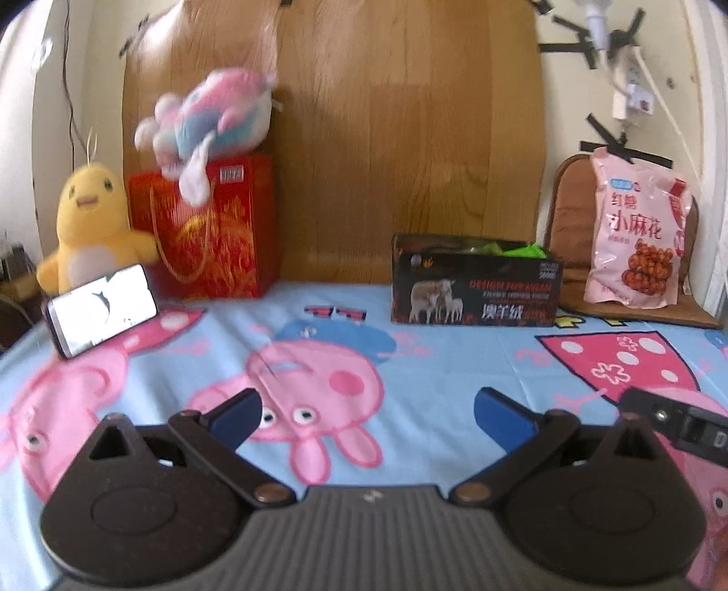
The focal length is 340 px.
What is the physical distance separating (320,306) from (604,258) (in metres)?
0.408

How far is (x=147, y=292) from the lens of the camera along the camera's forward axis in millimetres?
377

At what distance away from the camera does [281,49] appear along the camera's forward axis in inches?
15.28

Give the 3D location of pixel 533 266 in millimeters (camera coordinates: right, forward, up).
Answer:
(177, 340, 51)

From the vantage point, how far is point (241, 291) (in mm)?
441

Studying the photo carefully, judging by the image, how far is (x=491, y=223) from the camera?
48.9cm

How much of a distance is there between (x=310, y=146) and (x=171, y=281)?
0.284 metres

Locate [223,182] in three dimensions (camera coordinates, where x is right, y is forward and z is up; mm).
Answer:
(-187, 376, 166)

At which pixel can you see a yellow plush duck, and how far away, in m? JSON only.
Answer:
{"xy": [89, 227], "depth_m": 0.292}

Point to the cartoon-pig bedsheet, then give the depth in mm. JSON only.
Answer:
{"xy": [319, 364], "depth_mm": 297}

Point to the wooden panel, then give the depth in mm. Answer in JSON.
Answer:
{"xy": [401, 136], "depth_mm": 437}

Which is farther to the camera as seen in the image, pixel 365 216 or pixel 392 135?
pixel 365 216

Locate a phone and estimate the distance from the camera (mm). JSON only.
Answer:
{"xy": [103, 313], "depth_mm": 318}

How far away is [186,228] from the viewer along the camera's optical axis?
15.61 inches

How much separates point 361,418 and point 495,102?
1.469ft

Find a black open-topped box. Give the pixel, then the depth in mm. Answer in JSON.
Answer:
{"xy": [473, 286], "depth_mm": 352}

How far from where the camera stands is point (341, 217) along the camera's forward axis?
19.72 inches

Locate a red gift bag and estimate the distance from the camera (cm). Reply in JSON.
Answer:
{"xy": [214, 232], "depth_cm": 40.3}

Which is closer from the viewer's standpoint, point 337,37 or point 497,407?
point 497,407

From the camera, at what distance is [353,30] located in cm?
36.8

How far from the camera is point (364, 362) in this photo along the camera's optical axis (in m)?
0.299

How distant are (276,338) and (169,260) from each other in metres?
0.230

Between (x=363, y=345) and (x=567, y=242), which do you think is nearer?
(x=363, y=345)
